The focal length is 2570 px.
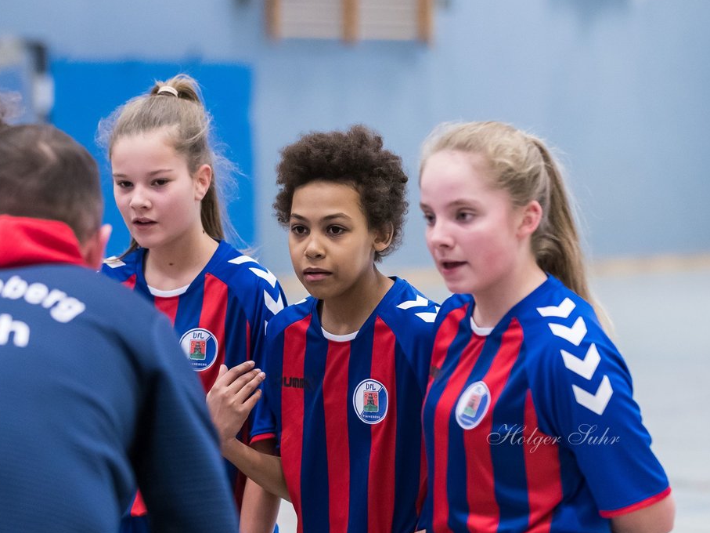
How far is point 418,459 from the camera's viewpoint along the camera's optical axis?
491 cm

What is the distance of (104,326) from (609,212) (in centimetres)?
2855

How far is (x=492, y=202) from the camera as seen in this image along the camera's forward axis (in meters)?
4.28

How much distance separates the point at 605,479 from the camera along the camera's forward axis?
389 cm

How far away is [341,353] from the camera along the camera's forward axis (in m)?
5.07

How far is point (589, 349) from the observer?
397cm

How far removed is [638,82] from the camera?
31722 millimetres

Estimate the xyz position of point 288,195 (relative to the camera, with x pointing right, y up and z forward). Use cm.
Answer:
(-14, 15, 540)

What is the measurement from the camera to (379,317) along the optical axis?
503cm

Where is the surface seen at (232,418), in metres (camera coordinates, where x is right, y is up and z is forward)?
(-0.24, -0.29, 4.92)

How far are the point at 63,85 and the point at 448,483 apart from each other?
19452 millimetres

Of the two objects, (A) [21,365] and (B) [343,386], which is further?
(B) [343,386]

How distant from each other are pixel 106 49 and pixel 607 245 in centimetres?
924

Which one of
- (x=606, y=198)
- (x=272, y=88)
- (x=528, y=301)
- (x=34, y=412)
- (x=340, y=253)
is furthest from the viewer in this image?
(x=606, y=198)

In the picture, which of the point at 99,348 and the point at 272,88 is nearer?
the point at 99,348

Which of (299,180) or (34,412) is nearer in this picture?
(34,412)

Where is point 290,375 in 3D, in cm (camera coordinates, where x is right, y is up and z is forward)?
(-13, -22, 521)

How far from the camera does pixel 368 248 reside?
204 inches

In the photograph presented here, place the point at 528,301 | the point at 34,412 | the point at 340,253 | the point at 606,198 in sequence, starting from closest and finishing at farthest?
the point at 34,412, the point at 528,301, the point at 340,253, the point at 606,198

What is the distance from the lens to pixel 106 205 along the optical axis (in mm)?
21462

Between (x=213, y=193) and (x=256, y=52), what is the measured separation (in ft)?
65.4

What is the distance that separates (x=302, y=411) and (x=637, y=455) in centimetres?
136

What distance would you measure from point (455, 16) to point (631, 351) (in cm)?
1040
